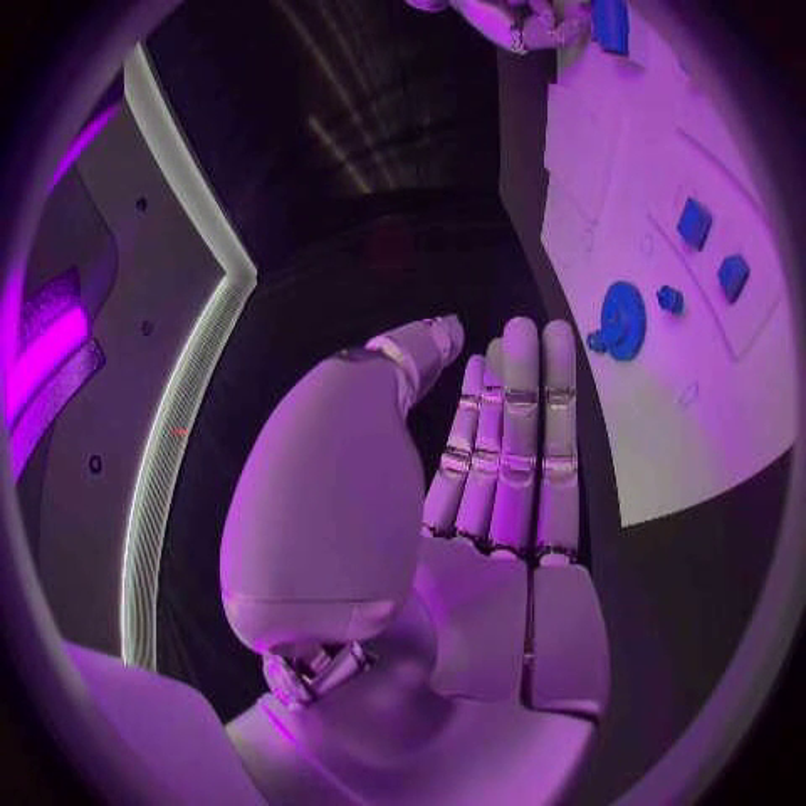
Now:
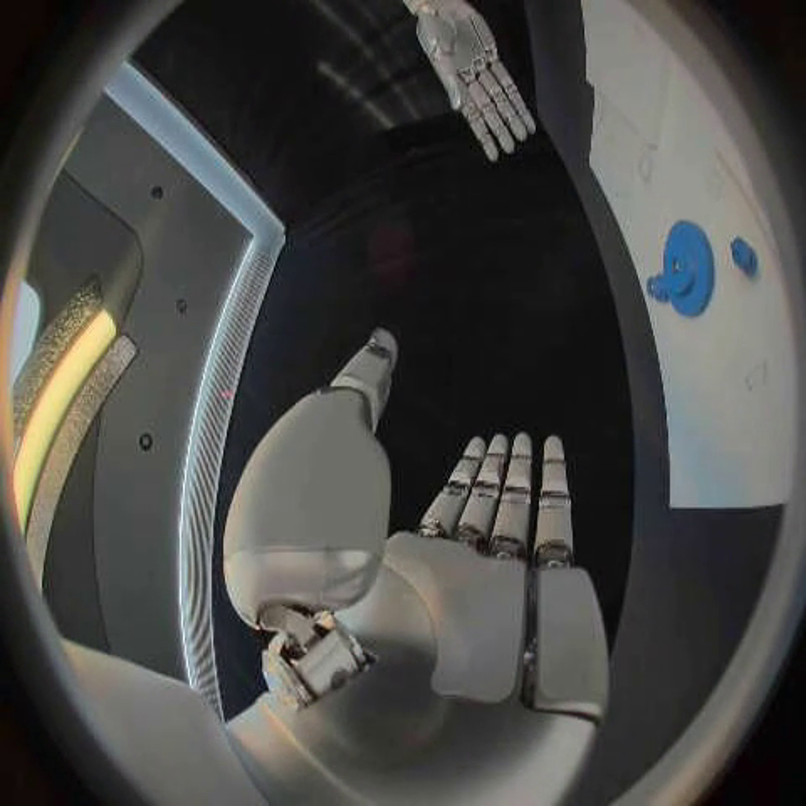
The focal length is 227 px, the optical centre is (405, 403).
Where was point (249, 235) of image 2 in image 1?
[221, 272]
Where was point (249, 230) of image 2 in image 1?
[222, 267]
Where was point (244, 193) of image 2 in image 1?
[222, 228]
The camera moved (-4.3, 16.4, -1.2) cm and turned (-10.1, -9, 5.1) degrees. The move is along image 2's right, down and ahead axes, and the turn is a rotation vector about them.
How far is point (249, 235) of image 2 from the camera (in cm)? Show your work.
Same point in image 1: (221, 272)
Lens distortion: too large to triangulate
Depth by eye ≈ 148.0 cm
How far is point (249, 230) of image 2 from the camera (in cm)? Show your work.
Same point in image 1: (222, 267)
Lens distortion: too large to triangulate
Depth by eye ≈ 147.0 cm
